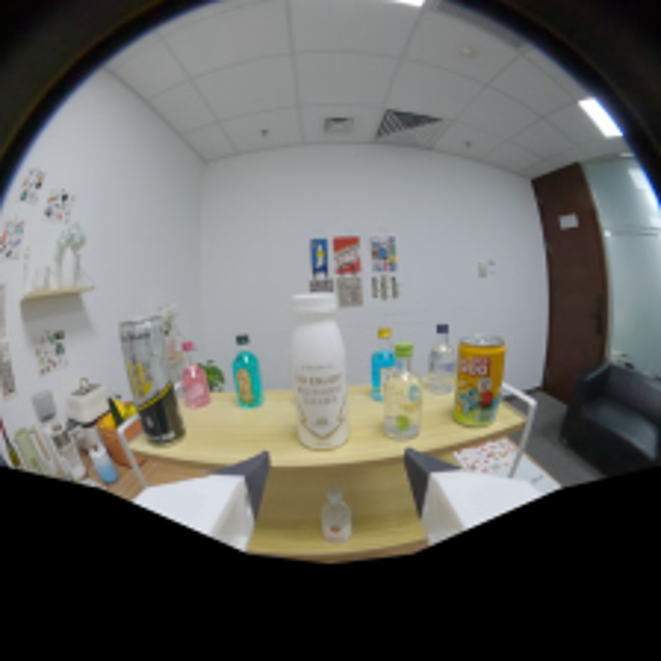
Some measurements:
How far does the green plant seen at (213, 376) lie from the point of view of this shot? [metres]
1.409 m

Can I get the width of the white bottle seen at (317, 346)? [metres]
0.045 m

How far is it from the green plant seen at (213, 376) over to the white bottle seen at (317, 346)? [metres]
1.391 m

